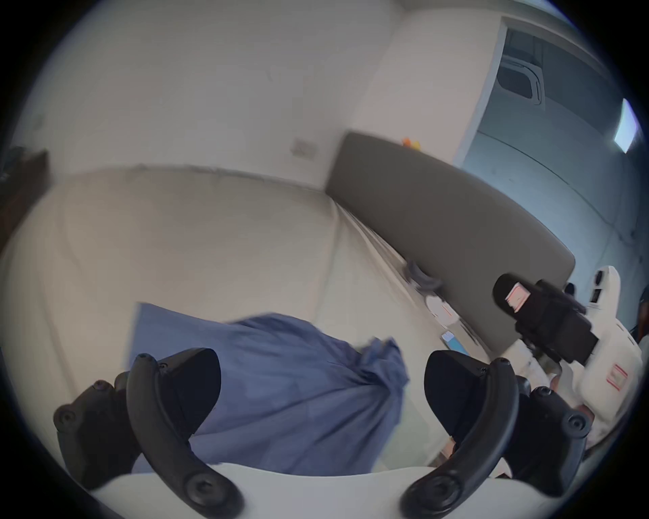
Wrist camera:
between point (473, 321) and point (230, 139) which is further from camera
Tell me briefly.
Farther: point (230, 139)
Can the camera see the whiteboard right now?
Nope
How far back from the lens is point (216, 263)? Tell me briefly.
Maybe 474 millimetres.
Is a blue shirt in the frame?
Yep
